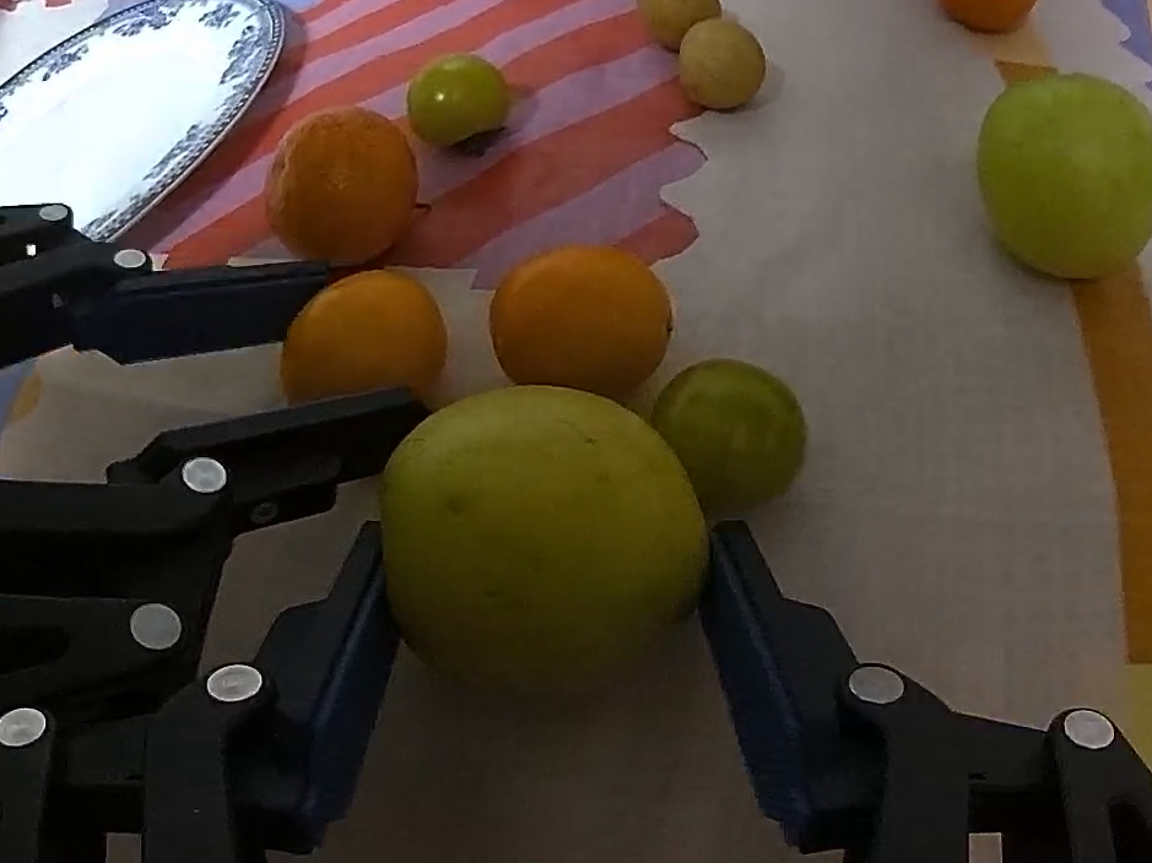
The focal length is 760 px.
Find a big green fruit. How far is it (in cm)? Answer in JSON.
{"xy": [1070, 148], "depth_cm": 13.2}
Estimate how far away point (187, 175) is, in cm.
21.6
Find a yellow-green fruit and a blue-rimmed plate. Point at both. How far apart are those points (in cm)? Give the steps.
Yellow-green fruit: at (545, 531), depth: about 9.4 cm
Blue-rimmed plate: at (109, 115), depth: about 27.3 cm
Difference in the image plane: about 22.3 cm
Depth difference = 27.3 - 9.4 = 17.9 cm
Straight-line distance = sqrt(difference in the image plane^2 + depth difference^2) = sqrt(22.3^2 + 17.9^2) = 28.6 cm
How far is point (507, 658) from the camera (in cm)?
9.4
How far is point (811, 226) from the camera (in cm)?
17.8
